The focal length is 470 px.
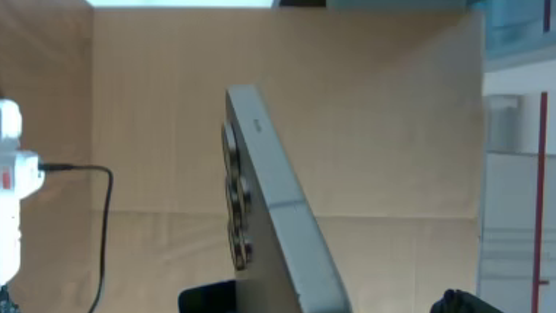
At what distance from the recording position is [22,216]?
1.992 ft

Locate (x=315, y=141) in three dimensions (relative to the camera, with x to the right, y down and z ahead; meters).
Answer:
(0.070, -0.029, 0.948)

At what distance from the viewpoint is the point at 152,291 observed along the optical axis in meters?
0.949

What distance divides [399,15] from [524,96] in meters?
2.503

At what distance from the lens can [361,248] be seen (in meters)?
0.970

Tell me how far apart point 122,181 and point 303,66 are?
0.428 meters

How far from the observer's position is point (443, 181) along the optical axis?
0.968 meters

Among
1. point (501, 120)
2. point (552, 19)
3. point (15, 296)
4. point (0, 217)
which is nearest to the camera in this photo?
point (0, 217)

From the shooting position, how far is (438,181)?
38.09 inches

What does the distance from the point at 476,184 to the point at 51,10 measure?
0.836 meters

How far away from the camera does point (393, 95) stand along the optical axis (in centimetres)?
95.1

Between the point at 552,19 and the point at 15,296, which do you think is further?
the point at 552,19

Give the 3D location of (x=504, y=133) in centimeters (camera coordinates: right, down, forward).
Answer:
(147.6, -15.5, 327.0)

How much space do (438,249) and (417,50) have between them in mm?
396

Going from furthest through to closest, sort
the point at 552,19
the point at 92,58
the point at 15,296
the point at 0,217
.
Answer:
the point at 552,19
the point at 92,58
the point at 15,296
the point at 0,217

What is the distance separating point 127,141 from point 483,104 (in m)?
0.707

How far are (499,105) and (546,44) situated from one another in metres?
1.611

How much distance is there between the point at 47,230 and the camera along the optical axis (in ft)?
2.289

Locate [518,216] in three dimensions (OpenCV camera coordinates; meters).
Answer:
(1.510, 0.376, 3.156)

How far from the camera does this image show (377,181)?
962 mm

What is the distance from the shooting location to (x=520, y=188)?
3138 mm

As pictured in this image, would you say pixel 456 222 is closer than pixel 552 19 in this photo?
Yes

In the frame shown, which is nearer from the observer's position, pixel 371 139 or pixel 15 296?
pixel 15 296
